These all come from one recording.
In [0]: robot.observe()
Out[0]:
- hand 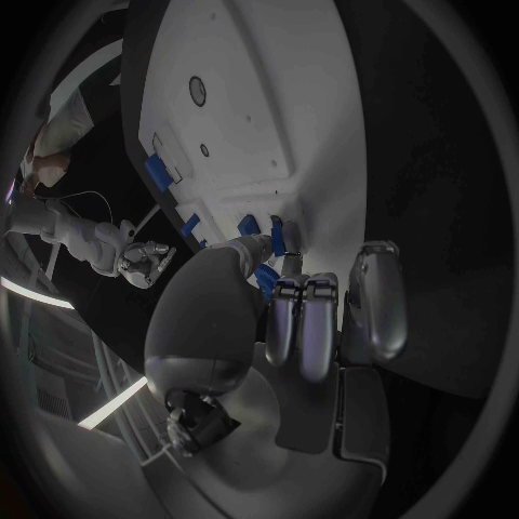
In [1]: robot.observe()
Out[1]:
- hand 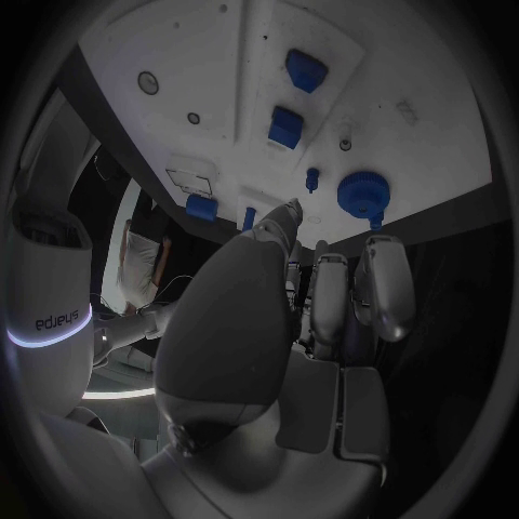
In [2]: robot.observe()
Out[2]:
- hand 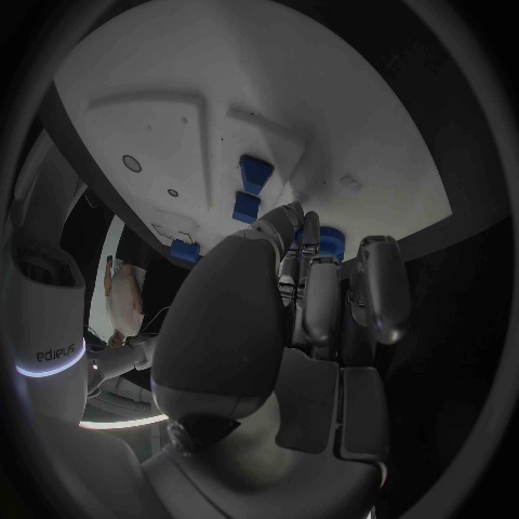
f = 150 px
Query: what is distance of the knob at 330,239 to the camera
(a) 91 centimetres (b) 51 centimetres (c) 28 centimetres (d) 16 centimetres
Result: d
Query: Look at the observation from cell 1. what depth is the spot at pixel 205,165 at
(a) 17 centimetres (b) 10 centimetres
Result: a
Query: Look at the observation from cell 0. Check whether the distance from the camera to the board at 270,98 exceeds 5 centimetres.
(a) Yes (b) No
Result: a
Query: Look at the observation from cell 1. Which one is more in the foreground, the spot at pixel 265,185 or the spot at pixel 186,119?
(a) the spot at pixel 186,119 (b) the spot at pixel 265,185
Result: a
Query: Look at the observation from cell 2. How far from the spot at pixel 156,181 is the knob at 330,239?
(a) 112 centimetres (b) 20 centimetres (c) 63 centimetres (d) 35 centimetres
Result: b
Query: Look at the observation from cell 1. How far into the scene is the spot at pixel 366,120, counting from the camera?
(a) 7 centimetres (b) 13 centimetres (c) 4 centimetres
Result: a
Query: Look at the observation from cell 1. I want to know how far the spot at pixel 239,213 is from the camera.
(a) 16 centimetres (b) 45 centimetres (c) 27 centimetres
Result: c
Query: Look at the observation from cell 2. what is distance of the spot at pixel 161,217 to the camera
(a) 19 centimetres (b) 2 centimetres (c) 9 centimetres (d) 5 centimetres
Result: a
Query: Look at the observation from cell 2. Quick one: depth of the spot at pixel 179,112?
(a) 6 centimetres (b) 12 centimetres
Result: a
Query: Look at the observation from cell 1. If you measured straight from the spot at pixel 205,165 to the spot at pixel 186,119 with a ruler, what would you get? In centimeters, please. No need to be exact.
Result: 7 centimetres.
